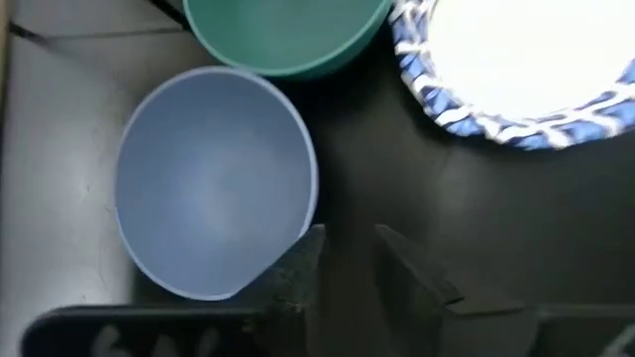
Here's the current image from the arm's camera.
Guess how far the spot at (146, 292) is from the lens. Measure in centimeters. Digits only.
29.9

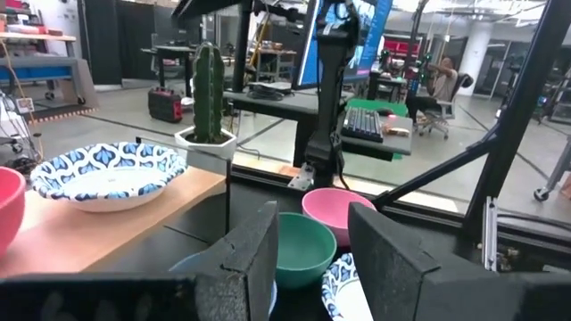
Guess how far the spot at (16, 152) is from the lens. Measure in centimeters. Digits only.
264.8

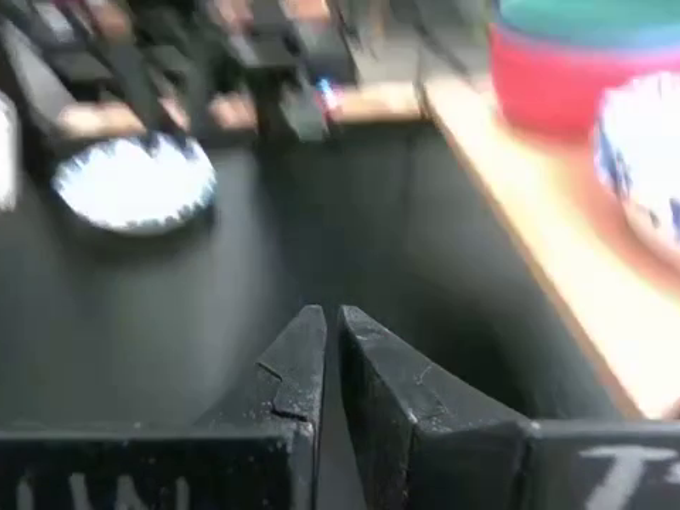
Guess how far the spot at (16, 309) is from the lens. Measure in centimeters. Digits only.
42.4

